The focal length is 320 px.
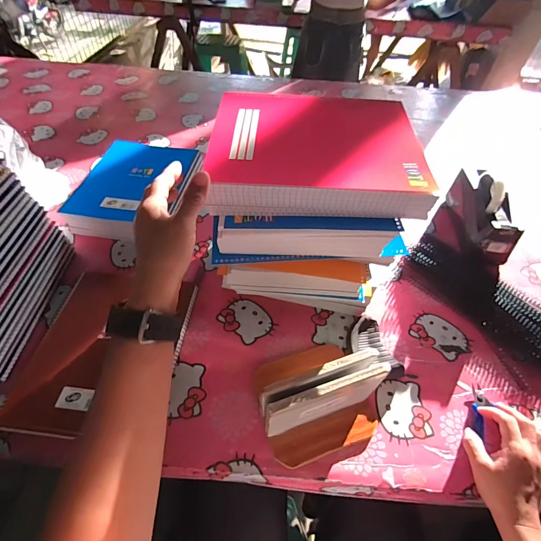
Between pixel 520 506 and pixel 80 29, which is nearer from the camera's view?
pixel 520 506

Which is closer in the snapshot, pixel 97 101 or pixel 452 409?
pixel 452 409

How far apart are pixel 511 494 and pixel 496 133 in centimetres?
109.0

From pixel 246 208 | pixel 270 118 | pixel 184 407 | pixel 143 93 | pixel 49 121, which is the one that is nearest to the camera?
pixel 246 208

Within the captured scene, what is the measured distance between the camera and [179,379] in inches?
18.73

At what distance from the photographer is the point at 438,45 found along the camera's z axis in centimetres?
183.7

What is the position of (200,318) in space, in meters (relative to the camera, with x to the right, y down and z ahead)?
(-0.116, 0.079, 0.534)

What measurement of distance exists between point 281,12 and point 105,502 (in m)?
2.118

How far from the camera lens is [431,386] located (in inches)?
18.69

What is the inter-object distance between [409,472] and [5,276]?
611 mm

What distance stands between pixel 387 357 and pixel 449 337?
12.9 centimetres

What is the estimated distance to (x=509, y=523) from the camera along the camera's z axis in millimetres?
355

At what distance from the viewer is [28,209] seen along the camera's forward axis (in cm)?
49.3

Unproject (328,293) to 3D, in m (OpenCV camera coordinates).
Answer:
(0.091, 0.036, 0.500)

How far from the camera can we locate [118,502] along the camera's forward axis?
0.778 feet

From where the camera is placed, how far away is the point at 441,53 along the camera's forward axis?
181.8cm

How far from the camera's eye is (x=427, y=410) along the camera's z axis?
455 millimetres

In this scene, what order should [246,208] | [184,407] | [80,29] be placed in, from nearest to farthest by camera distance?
[246,208] → [184,407] → [80,29]

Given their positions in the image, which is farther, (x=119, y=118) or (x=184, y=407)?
(x=119, y=118)

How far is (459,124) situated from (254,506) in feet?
4.228

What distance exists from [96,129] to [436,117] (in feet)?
3.467

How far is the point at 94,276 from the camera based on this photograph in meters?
0.559

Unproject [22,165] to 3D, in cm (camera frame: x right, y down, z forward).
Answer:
(-50.4, -21.5, 65.0)
